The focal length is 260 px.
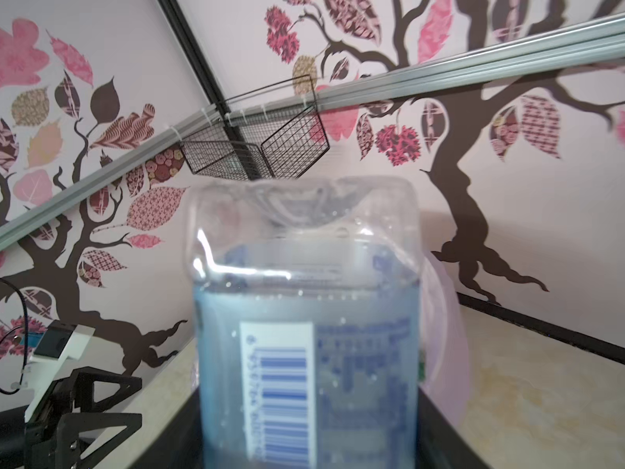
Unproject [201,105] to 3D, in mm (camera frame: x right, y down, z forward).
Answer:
(-299, -325, 683)

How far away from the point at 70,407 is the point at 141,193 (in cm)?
44.0

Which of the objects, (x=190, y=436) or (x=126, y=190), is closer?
(x=190, y=436)

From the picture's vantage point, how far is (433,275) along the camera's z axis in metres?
0.25

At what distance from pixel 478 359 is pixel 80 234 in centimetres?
82.6

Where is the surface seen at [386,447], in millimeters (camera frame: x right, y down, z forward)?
(17, 46, 64)

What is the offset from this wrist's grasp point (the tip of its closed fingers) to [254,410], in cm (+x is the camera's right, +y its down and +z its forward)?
(-1.0, -0.8, -3.5)

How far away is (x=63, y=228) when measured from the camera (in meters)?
0.55

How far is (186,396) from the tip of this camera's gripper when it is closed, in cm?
65.9

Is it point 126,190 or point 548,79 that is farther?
point 126,190

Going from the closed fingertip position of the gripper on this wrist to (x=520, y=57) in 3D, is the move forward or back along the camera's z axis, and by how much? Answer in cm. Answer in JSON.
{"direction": "forward", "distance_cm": 18.2}

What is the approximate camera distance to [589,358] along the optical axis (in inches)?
16.45

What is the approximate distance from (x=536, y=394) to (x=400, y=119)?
1.455ft

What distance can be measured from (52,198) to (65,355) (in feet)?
1.23

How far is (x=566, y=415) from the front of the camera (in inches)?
15.08

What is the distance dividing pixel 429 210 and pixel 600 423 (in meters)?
0.35

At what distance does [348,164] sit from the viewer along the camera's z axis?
577mm

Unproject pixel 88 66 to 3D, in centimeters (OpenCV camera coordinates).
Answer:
(-46.3, -32.4, 51.4)

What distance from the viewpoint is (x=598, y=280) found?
1.333 ft

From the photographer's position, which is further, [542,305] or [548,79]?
[542,305]

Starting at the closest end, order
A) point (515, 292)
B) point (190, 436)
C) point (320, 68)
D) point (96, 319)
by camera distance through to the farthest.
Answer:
point (190, 436), point (320, 68), point (515, 292), point (96, 319)

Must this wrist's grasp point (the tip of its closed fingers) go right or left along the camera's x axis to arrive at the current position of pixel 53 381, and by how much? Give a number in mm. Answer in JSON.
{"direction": "left", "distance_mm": 322}

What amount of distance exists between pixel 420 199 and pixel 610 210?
246 millimetres

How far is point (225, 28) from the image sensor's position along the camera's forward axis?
53.8 centimetres

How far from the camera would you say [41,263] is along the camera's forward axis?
535 mm

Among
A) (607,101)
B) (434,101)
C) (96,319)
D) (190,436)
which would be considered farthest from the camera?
(96,319)

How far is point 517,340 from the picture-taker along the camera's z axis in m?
0.47
